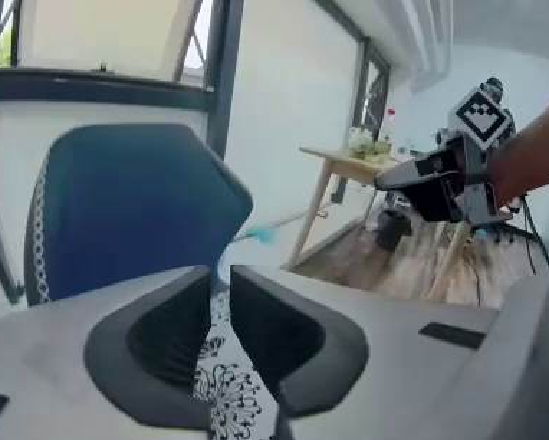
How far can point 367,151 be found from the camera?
0.78 metres

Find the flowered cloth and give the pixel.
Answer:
(233,413)

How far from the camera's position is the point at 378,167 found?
2.354 feet

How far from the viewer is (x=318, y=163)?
1.74 meters

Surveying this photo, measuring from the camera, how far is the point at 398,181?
0.29m
